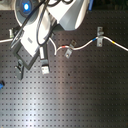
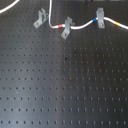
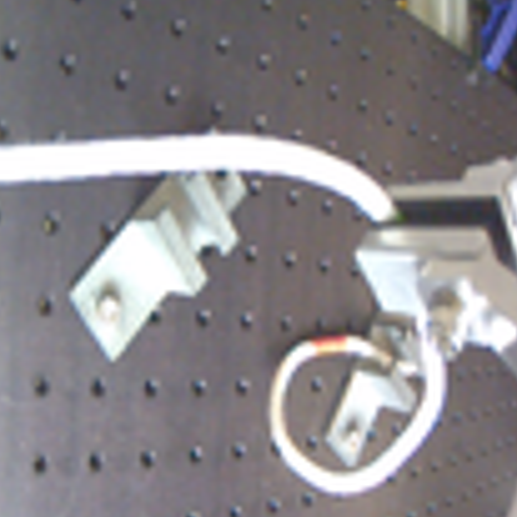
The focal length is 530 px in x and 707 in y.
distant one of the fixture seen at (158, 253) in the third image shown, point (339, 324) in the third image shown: point (339, 324) in the third image shown
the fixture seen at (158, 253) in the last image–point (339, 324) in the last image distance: 126 mm
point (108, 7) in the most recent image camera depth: 219 mm
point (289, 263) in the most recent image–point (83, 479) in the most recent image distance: 136 mm
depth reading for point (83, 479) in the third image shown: 217 mm
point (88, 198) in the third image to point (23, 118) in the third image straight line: 38 mm
